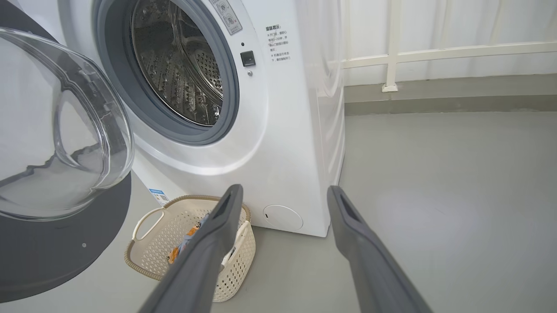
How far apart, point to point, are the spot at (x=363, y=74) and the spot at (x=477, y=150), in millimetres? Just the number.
616
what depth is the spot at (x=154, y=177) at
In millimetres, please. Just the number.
637
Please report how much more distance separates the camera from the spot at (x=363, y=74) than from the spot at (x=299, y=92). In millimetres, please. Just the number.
781
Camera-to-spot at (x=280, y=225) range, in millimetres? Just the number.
564
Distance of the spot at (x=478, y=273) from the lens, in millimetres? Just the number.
413
